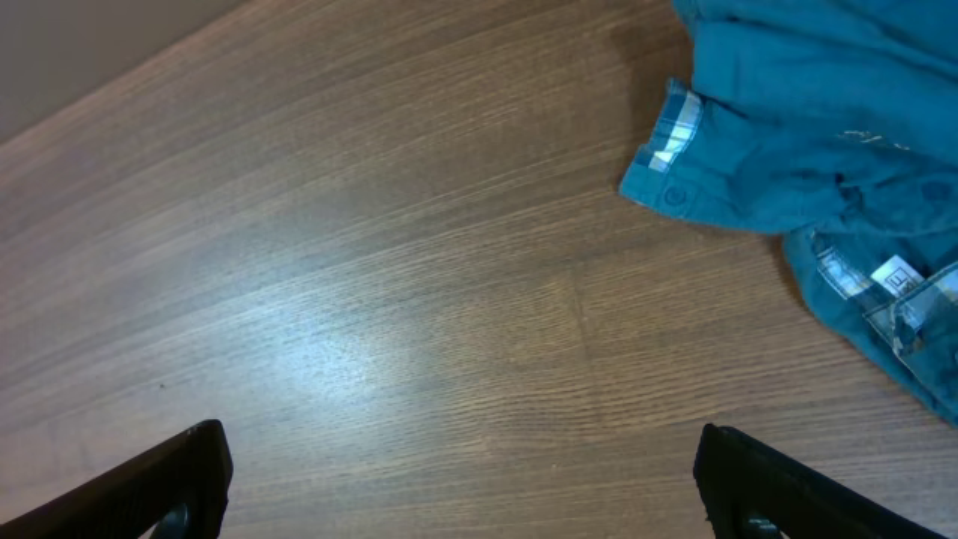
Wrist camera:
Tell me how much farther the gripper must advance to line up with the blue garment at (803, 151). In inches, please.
6.9 in.
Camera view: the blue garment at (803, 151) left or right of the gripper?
Right.
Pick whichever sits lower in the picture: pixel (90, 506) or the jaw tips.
Pixel (90, 506).
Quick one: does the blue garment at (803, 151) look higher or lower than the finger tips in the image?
Higher.
